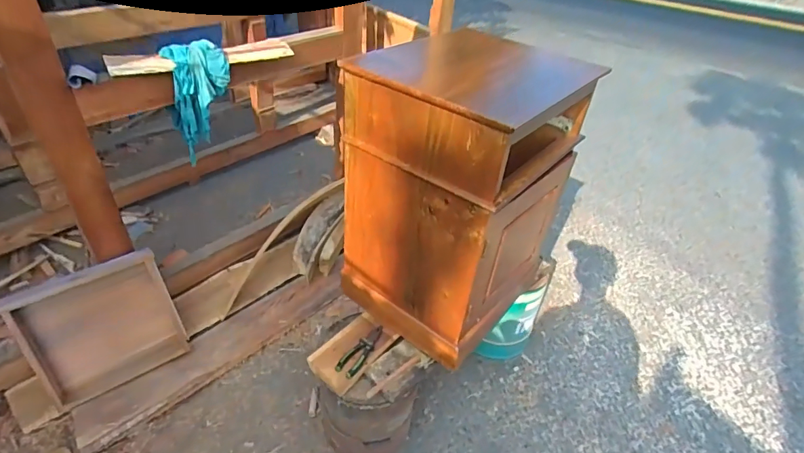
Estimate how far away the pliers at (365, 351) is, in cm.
118.9
